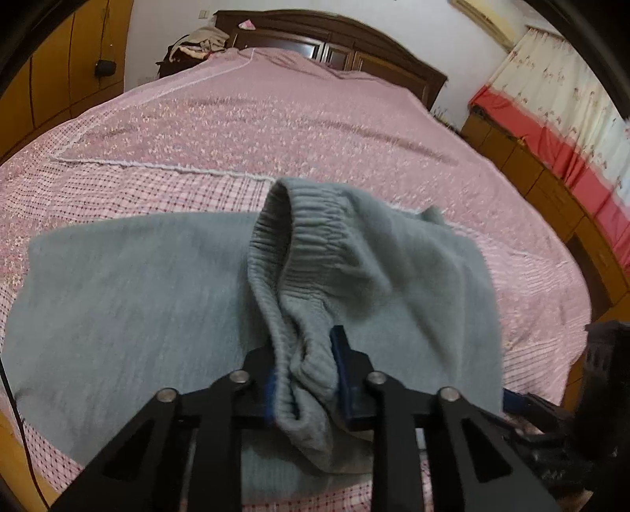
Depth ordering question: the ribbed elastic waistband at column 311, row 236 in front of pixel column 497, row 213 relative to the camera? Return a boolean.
true
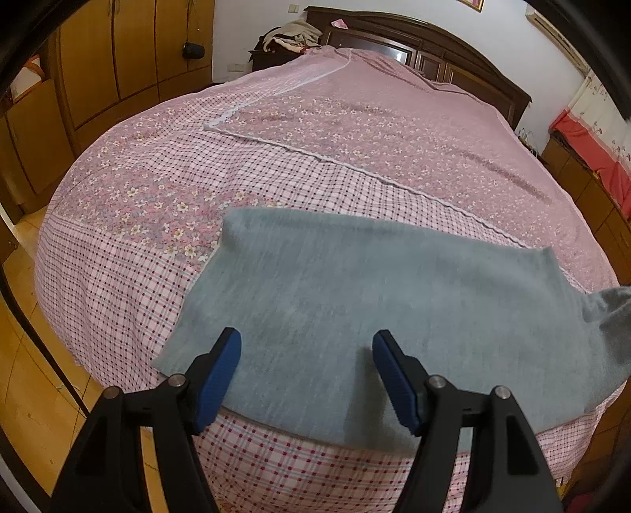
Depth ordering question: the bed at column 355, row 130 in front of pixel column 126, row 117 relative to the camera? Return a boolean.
true
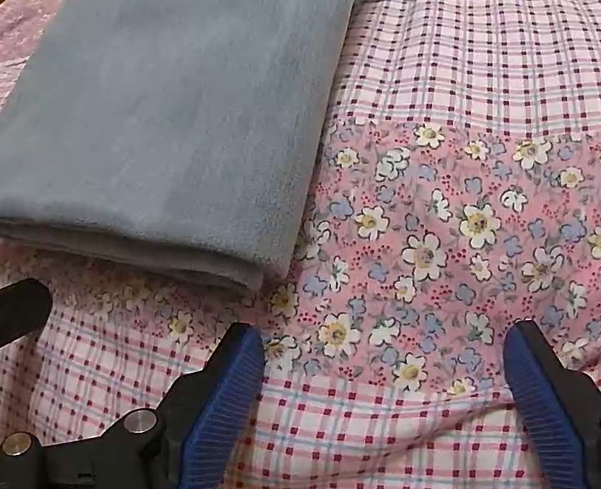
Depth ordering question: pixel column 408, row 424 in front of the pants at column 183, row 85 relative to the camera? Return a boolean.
true
